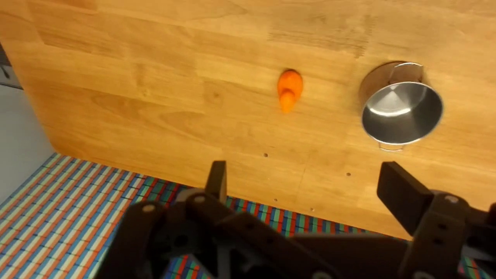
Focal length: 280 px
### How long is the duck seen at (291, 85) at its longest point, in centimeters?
I'd say 6.3 cm.

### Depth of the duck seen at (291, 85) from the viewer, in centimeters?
The camera is 42.0 cm from the duck seen at (291, 85).

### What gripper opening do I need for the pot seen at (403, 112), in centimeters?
About 10.2 cm.

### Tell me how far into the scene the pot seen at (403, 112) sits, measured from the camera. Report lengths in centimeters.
It's roughly 42.4 cm from the lens.

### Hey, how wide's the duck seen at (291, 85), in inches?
I'd say 1.5 in.

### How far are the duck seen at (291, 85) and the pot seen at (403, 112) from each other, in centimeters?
About 17.3 cm apart.

